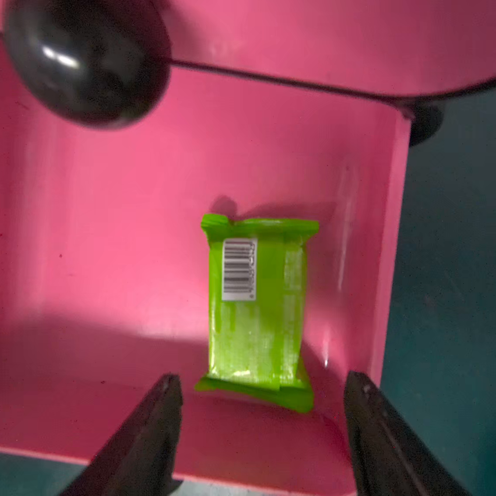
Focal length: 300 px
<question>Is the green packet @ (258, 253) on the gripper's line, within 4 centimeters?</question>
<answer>Yes</answer>
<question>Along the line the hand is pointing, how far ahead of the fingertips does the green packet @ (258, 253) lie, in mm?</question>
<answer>50</answer>
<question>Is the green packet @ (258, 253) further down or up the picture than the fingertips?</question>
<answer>Up</answer>
